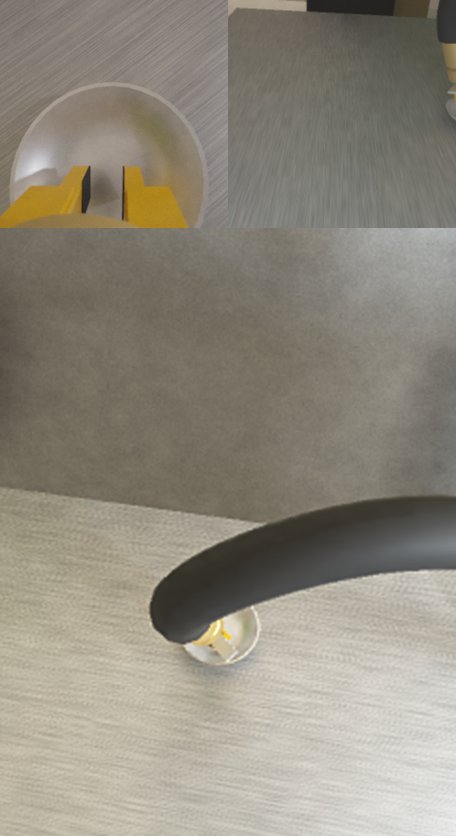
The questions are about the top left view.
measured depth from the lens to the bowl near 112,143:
168mm.
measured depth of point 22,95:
197mm.
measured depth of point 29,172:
158mm.
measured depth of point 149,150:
162mm.
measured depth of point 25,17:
219mm.
